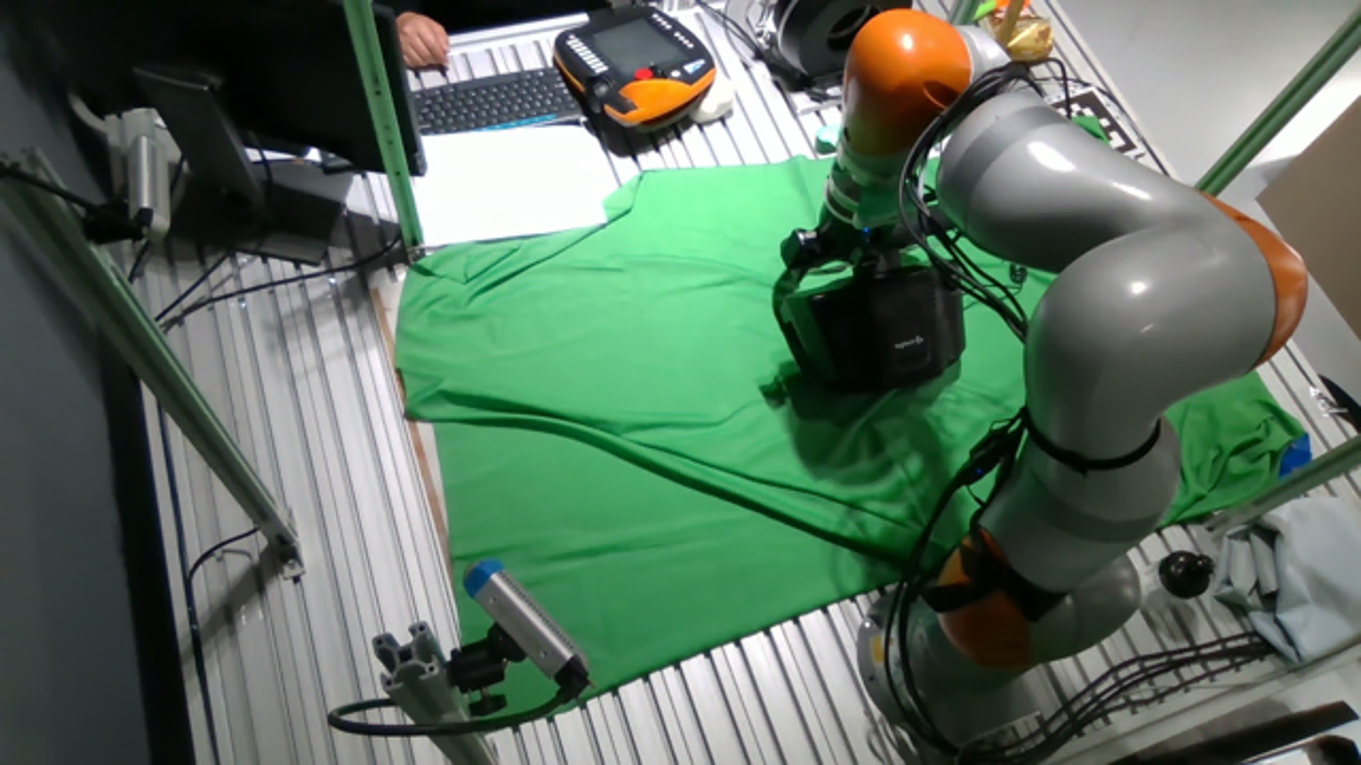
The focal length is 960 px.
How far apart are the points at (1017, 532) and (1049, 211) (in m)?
0.299
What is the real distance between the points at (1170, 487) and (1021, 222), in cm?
26.1
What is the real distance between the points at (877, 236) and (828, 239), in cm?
9.9
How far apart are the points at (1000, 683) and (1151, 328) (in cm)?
45.9
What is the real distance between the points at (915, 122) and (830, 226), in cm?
24.3
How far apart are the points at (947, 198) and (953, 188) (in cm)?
1.7
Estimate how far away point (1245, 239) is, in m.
0.726
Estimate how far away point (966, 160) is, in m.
0.867
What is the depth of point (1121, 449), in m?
0.769
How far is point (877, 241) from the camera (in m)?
1.305
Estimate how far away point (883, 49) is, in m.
0.954
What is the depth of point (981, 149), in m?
0.856
